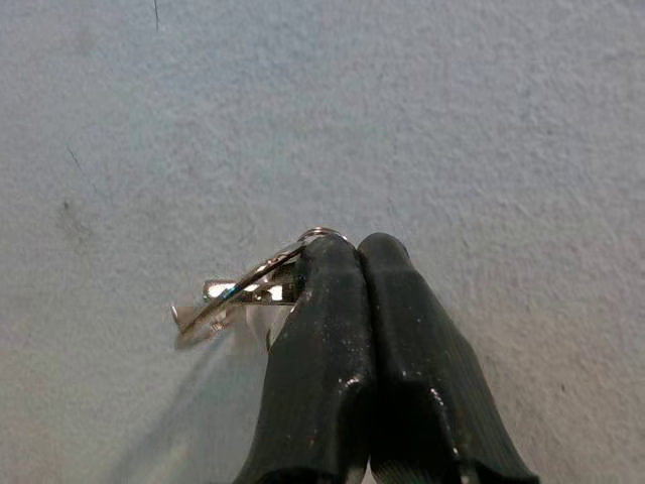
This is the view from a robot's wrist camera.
<question>Camera-to-surface at 39,330 range? Reply in plain English.</question>
<answer>Looks like 16.5 cm.</answer>
<question>Give me the depth of the keys at 243,294. Reply in plain English.</question>
<answer>12.9 cm or so.</answer>
<question>Quick one: depth of the surface at 513,159? Reply in plain English.</question>
<answer>Somewhere near 10.0 cm.</answer>
<question>Is the surface at 299,322 nearer to the camera than the surface at 27,436, or the other way round? Reply in plain English.</question>
<answer>the surface at 299,322</answer>
<question>Is the surface at 481,272 nearer to the point the photo was taken from than the surface at 85,246? (yes/no)</question>
<answer>yes</answer>
